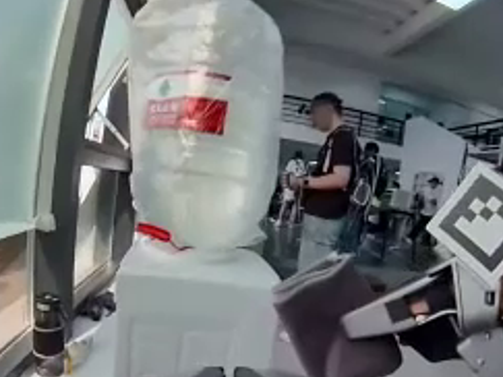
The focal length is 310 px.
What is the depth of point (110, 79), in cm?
161.0
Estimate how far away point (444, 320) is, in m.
0.217
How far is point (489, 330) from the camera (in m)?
0.186
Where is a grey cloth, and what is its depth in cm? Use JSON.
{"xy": [311, 303], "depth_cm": 28.0}
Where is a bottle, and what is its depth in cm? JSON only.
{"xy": [205, 48], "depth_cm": 47.2}
